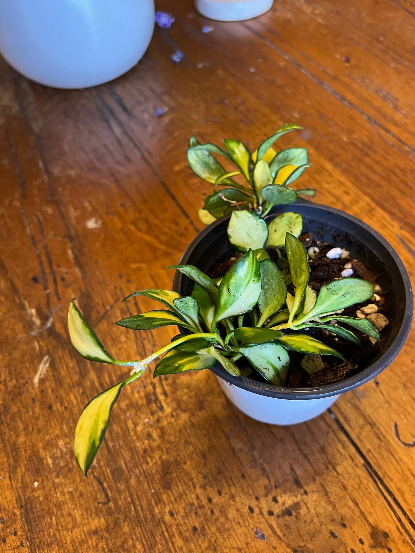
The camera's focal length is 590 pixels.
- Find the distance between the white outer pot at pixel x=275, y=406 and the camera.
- 34.8 centimetres
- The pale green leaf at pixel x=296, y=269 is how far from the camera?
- 30.6 centimetres
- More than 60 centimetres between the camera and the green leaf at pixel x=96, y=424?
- no
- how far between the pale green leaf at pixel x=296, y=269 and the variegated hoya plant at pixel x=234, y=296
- 4.2 centimetres
